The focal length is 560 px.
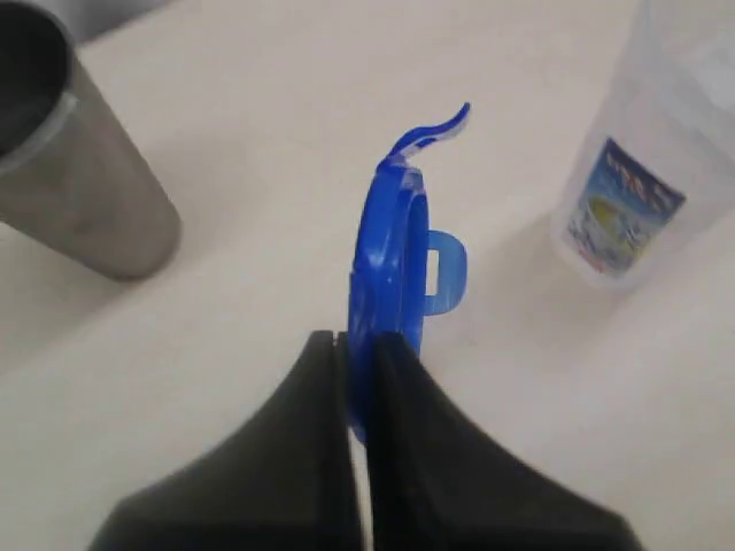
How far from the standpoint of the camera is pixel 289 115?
396 mm

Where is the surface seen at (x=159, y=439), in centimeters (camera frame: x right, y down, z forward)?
(-11.7, 10.7, 32.3)

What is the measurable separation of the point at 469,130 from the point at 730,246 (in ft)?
0.56

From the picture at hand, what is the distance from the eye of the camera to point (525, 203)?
13.99 inches

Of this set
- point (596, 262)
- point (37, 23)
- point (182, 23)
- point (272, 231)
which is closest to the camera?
point (37, 23)

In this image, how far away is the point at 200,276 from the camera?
35.8 cm

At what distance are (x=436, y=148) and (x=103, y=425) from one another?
265 millimetres

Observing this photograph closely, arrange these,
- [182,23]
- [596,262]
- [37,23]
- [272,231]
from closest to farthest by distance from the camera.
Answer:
[37,23]
[596,262]
[272,231]
[182,23]

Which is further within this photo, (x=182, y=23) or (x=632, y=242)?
(x=182, y=23)

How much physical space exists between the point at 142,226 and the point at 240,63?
15.9 cm

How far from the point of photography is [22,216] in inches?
9.97

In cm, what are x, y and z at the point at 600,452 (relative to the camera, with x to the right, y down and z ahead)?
(12.3, 10.6, 29.8)

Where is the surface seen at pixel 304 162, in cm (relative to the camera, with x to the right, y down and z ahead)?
(-4.1, -5.9, 38.1)

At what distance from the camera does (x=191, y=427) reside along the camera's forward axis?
0.32m

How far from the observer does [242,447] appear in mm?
72

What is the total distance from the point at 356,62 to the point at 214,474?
1.245 ft

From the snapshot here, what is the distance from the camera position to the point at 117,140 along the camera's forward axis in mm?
283

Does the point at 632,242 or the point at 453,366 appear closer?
the point at 632,242

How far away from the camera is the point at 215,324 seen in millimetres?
346

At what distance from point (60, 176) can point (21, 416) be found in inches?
6.84

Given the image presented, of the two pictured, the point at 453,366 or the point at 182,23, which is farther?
the point at 182,23

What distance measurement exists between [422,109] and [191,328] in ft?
0.69

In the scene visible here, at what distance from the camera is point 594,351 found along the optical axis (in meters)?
0.32
